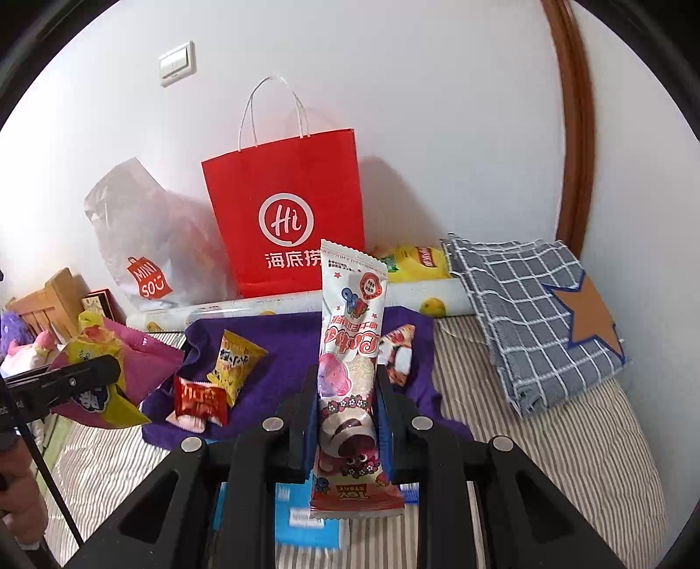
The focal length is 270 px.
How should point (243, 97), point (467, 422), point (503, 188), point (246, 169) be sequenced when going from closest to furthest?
point (467, 422)
point (246, 169)
point (243, 97)
point (503, 188)

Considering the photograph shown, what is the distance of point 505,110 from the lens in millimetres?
339

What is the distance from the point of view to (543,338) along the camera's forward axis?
291 millimetres

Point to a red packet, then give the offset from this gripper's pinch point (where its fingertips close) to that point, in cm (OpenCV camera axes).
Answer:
[199,401], offset (-16.8, 7.4, 13.3)

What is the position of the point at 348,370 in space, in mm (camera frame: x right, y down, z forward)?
(1, 25, 101)

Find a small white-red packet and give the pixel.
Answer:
[396, 345]

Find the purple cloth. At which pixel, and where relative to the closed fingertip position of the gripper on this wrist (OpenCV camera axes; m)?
[280,367], offset (-0.088, 0.047, 0.216)

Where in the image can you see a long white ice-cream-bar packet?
[350, 350]

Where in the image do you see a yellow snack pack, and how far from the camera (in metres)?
(233, 360), 0.304 metres

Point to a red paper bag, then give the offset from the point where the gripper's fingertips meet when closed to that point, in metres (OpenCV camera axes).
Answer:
(288, 228), offset (-0.085, -0.149, 0.249)

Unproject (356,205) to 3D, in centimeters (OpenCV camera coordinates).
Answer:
(1.5, -13.5, 35.0)

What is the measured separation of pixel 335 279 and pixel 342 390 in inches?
1.82

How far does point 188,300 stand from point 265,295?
0.145 m

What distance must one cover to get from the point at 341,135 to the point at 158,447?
1.503ft

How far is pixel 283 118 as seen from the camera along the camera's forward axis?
38.2 centimetres

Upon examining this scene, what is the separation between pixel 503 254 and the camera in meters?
0.405

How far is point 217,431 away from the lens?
0.874 ft

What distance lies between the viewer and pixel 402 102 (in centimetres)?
36.1

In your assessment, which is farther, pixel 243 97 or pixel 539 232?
pixel 539 232

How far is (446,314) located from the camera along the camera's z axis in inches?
15.25

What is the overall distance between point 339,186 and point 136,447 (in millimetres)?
452

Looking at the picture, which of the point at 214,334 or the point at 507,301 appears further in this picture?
the point at 214,334

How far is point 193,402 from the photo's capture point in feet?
0.839
